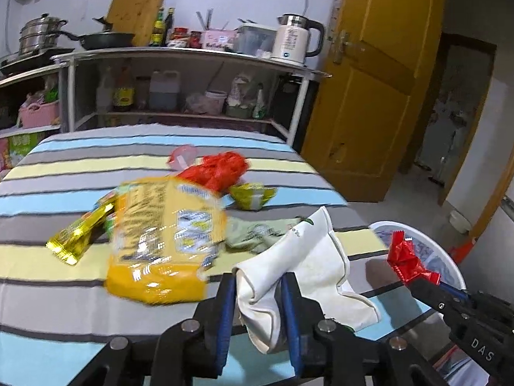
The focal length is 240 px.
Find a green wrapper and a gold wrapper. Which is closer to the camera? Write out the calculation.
Green wrapper: pixel (253, 196), depth ~ 27.8 cm
Gold wrapper: pixel (78, 234), depth ~ 17.1 cm
Comparison: 17.1 < 27.8
Closer: gold wrapper
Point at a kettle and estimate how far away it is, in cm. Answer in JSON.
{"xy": [296, 40], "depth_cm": 76.4}
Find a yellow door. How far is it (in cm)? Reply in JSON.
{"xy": [373, 79], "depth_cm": 101.4}
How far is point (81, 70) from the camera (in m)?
0.69
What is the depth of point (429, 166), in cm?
272.8
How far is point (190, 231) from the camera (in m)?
0.19
